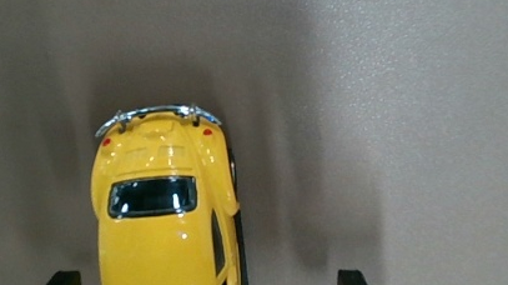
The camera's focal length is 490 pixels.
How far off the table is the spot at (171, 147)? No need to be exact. 2 centimetres
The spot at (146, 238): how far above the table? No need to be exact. 3 centimetres
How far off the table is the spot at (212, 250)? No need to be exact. 3 centimetres
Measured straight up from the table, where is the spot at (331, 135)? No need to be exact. 0 centimetres
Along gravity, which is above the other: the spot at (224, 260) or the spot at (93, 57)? The spot at (224, 260)
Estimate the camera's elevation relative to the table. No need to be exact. 16 centimetres
